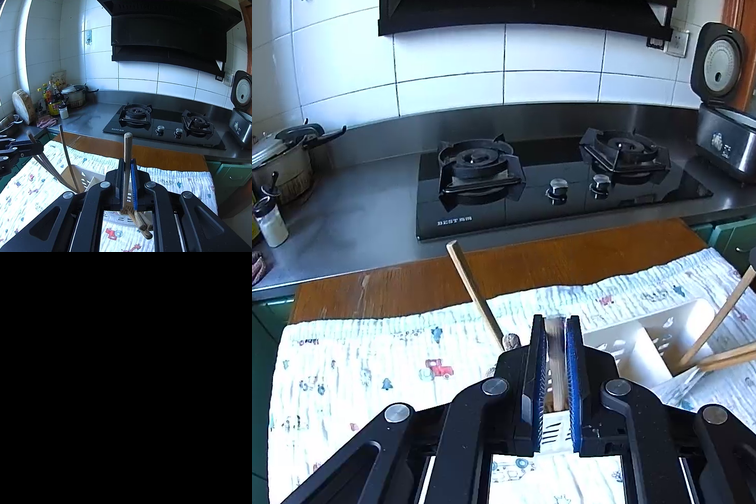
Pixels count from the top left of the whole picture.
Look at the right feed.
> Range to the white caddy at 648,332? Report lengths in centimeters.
~26.2cm
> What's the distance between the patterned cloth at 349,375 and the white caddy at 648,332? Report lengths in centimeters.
~36.9cm
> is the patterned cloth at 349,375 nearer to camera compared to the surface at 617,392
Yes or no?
No
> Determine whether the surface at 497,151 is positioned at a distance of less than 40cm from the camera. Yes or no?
No
